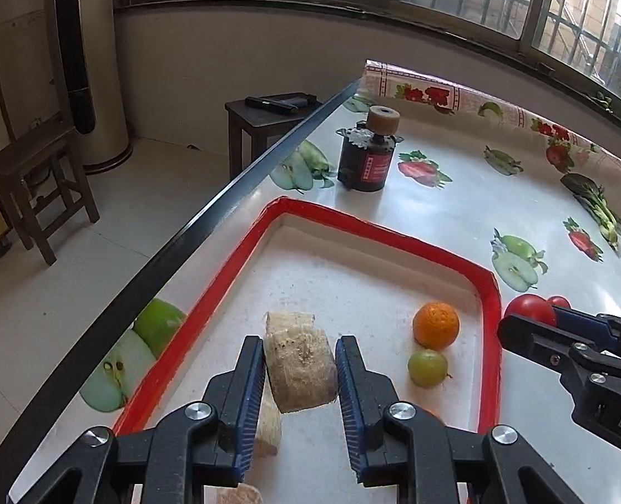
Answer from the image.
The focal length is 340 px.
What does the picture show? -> A black gripper holds a pale, rough-looking chunk over a red-rimmed white tray on a table.
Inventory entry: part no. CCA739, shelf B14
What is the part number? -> The part number is CCA739.
Checking: how far is the pale sugarcane chunk at column 302, row 366 from my camera right now in cm? Tell me briefly. -> That's 10.8 cm.
How far is the point at column 367, row 151 from where the picture was taken in cm? Tell me briefly. -> 34.5 cm, roughly.
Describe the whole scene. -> A table with a fruit-patterned cover holds a white tray with a red rim, and a black gripper is holding a pale chunk above it. An orange fruit and a small green fruit lie in the tray, and a dark bottle stands behind it. Wooden stools stand on the tiled floor, and there is a barred window at the upper right.
Taking depth into account, what's the distance between point column 220, row 152 and the small green fruit at column 427, row 368 in cm? Tell me briefly. -> Looks like 181.7 cm.
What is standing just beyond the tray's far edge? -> A dark bottle with a brown cap
Between the small green fruit at column 427, row 368 and the red-rimmed white tray at column 380, row 234, what's closest to the camera? Tell me briefly. -> The small green fruit is nearer.
